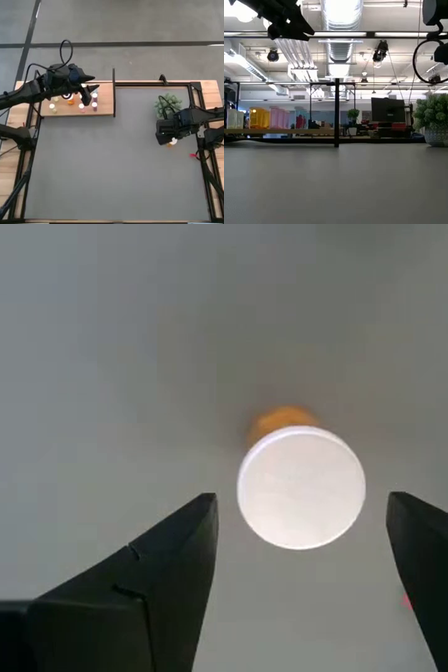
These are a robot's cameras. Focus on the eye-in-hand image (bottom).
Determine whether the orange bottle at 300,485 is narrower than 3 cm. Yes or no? No.
